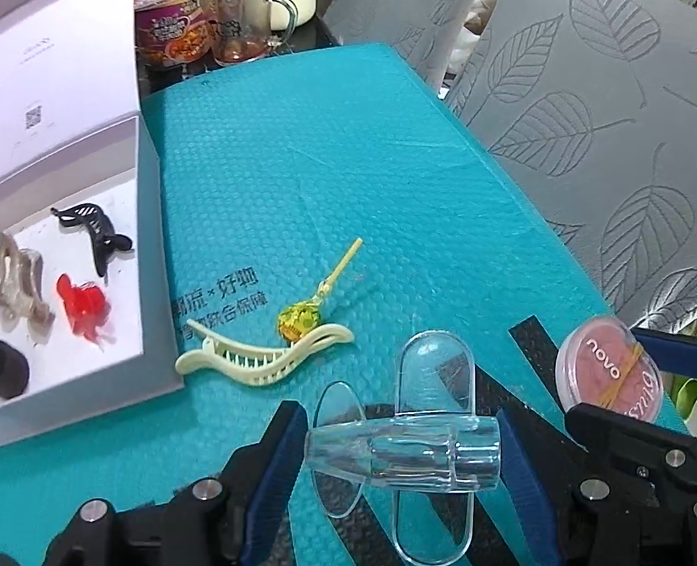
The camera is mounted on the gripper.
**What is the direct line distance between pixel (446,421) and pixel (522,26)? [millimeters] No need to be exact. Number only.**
450

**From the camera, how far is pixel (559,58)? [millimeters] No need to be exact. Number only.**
346

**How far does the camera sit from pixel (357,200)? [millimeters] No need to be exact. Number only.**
315

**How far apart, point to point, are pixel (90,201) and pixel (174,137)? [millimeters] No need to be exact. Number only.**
101

